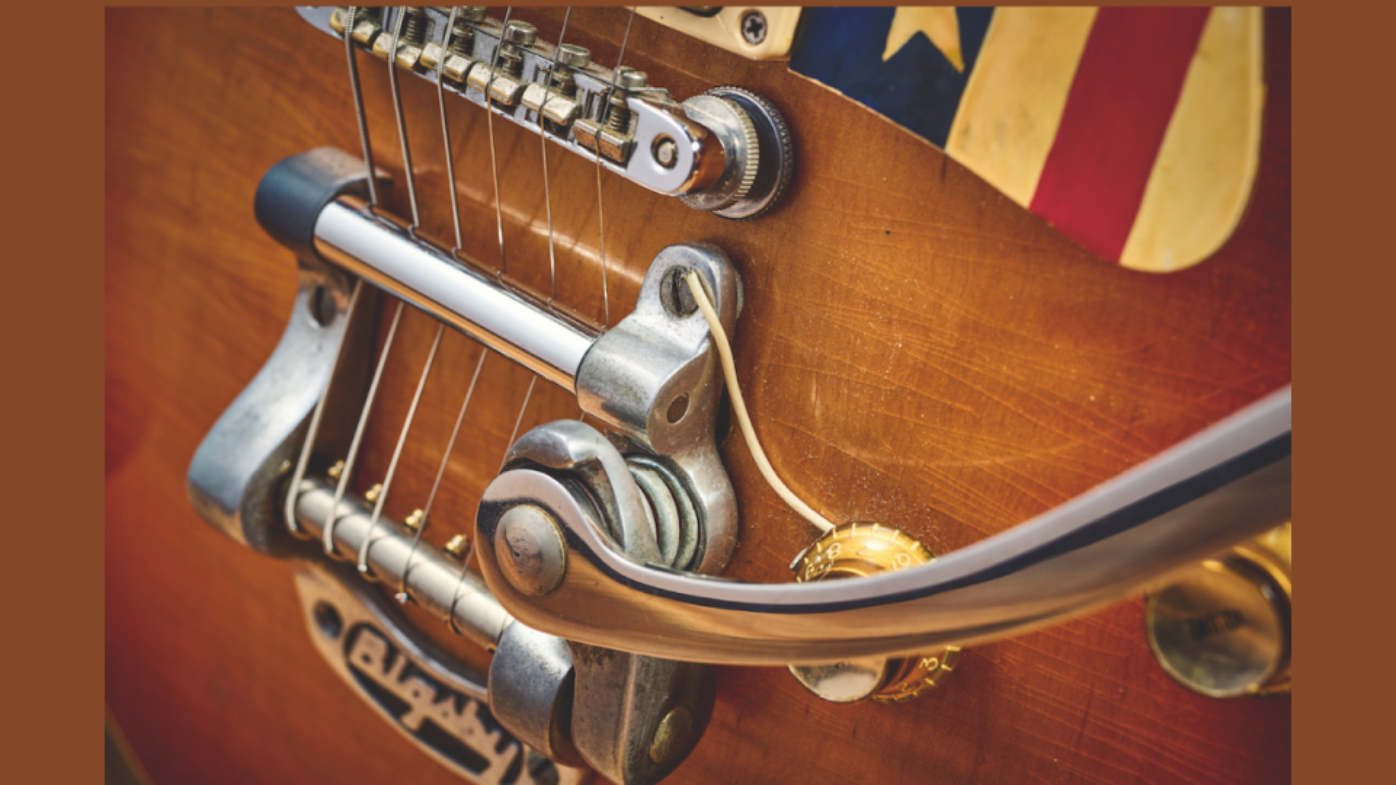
The metal bracket seen at <290, 368> length?
(1) 5 cm
(2) 13 cm
(3) 8 cm
Answer: (3)
the metal roller bar seen at <451, 290>, width
(1) 2 cm
(2) 1 cm
(3) 6 cm
(4) 3 cm
Answer: (2)
How far away does the metal roller bar seen at <451, 290> sit from the point where this was shot?
(1) 50 cm
(2) 24 cm
Answer: (2)
Width across the metal bracket seen at <290, 368>, please.
Answer: 2 cm.
Planning a pinch grasp: is the mounting screw seen at <530, 550> narrower than the 3 cm finger gap?
(1) Yes
(2) No
Answer: (1)
